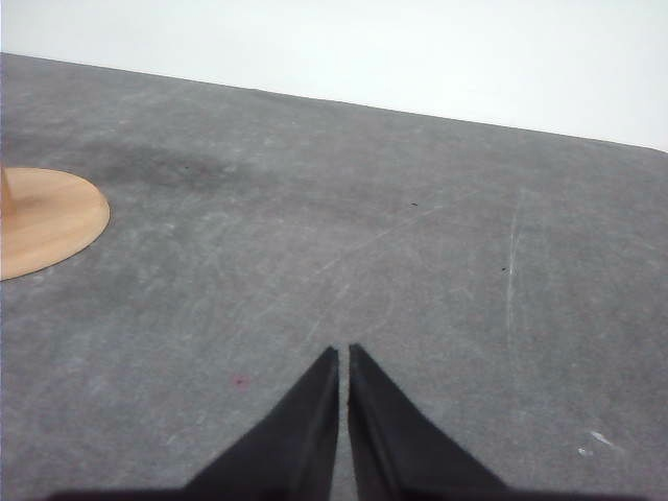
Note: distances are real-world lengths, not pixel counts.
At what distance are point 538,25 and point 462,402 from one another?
21.91 inches

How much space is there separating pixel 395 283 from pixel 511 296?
87mm

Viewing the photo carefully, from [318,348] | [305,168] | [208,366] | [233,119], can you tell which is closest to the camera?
[208,366]

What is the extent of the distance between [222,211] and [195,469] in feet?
0.769

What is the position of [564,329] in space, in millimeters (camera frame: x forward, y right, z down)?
(325, 151, 55)

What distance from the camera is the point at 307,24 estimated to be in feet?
2.155

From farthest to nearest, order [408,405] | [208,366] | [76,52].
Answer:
1. [76,52]
2. [208,366]
3. [408,405]

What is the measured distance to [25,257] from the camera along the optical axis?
31.1 centimetres

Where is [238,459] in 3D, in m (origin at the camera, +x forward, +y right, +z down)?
(0.074, -0.016, 0.033)

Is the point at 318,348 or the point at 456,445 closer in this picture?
the point at 456,445

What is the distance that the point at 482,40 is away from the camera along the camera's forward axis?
64.1 centimetres

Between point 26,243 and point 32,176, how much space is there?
102 millimetres

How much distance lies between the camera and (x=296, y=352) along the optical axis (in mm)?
279

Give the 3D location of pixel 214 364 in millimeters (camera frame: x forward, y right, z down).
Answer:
(265, -72, 65)

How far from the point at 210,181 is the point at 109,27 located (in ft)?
1.361

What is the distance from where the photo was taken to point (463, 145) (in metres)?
0.610

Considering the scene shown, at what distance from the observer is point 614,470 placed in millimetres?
237

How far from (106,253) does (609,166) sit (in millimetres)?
584

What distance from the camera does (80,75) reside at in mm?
671

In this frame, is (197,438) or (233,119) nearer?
(197,438)

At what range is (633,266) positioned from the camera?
0.404m

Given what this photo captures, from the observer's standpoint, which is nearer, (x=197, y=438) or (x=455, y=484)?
(x=455, y=484)

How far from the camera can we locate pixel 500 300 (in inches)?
13.57
